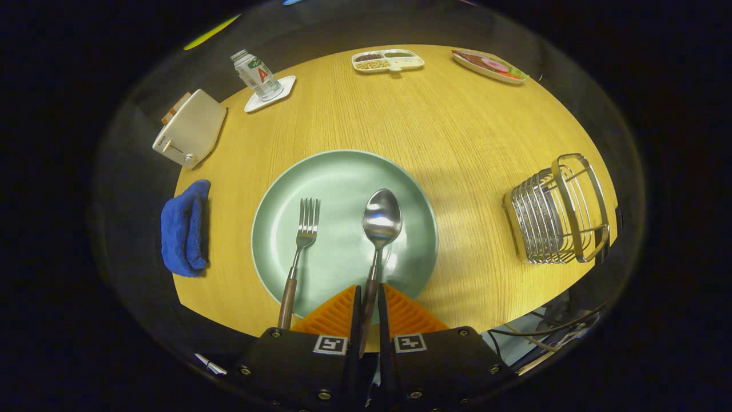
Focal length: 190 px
Comparing the spot at pixel (341, 154) and the white coaster at (283, 91), the smaller distance from the camera belongs to the spot at pixel (341, 154).
Between the spoon at (380, 225) and the plate at (343, 171), the lens is nearest to the spoon.
The photo places the fork at (306, 237) at a depth of seven inches.
The worktop at (457, 143) has a depth from the camera of eight inches.
The distance from the camera to the spot at pixel (365, 179) comes out to eight inches.
